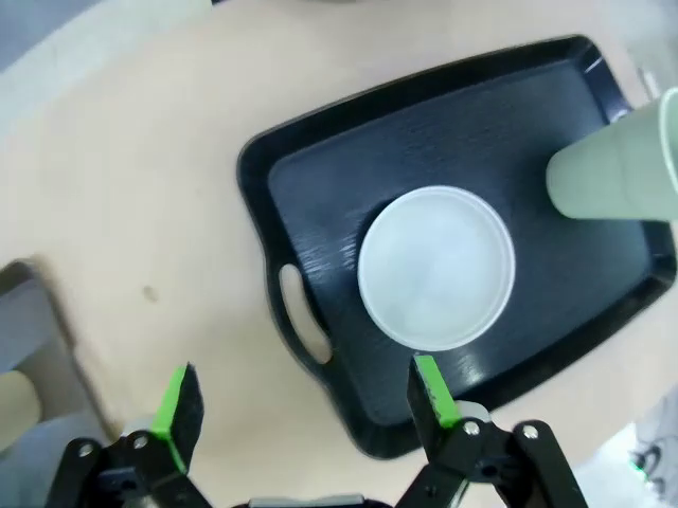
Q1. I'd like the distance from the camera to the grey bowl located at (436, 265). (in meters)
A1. about 0.27 m

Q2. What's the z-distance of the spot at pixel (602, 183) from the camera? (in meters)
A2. about 0.22 m

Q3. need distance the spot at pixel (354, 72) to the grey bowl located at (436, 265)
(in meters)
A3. about 0.18 m

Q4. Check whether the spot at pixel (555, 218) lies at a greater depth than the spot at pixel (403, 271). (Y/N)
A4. Y

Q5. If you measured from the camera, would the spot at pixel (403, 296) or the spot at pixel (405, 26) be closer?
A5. the spot at pixel (403, 296)

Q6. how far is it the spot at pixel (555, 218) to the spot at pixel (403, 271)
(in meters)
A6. about 0.17 m

